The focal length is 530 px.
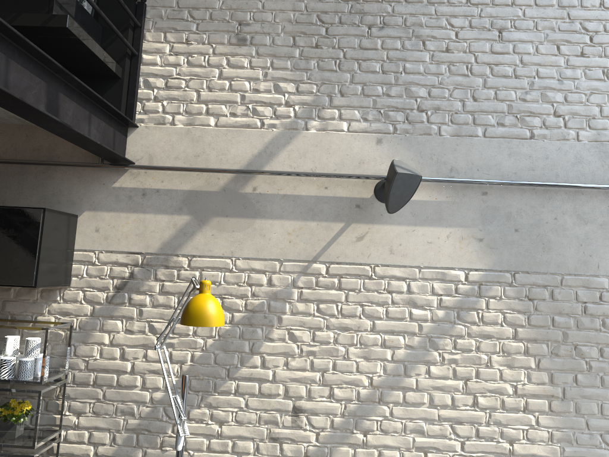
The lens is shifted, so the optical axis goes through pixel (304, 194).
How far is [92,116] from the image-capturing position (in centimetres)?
274

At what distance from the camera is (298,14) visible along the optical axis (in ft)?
10.9

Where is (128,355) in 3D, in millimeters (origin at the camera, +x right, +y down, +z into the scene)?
(-1020, 932, 3043)

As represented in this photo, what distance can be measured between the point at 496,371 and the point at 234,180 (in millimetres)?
1864

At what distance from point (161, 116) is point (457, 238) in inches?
76.0

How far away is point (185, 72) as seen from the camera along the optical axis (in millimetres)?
3279

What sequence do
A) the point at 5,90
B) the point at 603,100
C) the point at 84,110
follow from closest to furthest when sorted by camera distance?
the point at 5,90, the point at 84,110, the point at 603,100

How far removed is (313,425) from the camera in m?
2.96

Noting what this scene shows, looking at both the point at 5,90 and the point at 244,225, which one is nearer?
the point at 5,90

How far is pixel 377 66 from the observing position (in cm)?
324

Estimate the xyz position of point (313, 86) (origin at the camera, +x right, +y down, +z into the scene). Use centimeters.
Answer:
(6, -66, 324)

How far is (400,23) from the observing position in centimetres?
328

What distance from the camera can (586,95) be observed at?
3.18 meters

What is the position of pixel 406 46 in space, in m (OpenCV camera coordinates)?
(0.63, -0.92, 3.25)

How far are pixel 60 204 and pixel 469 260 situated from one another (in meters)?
2.46

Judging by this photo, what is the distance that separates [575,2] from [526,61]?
50cm

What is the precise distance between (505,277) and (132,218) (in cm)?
222

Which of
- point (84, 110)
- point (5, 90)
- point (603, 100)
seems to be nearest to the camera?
point (5, 90)

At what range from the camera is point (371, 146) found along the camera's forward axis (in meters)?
3.17

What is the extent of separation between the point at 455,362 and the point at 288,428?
1.02 m

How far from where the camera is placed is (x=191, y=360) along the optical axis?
3.04m

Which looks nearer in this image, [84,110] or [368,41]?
[84,110]
